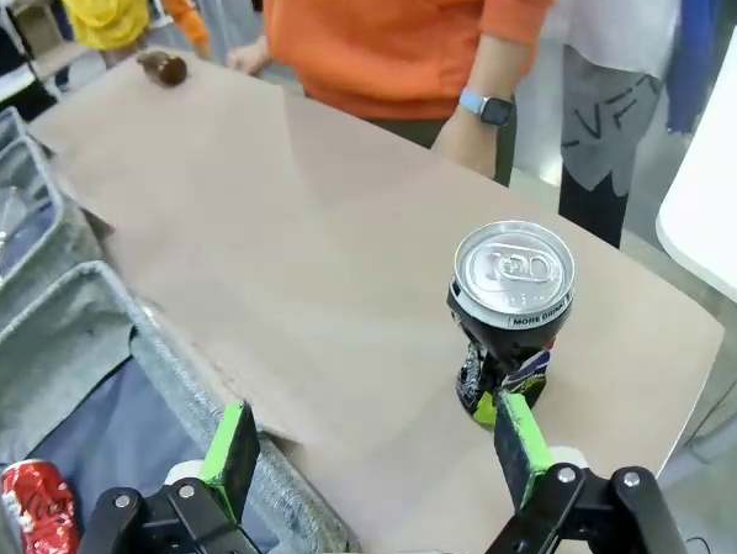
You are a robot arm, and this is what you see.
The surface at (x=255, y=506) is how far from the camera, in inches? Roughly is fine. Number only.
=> 10
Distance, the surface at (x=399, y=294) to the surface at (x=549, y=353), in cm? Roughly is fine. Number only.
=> 14
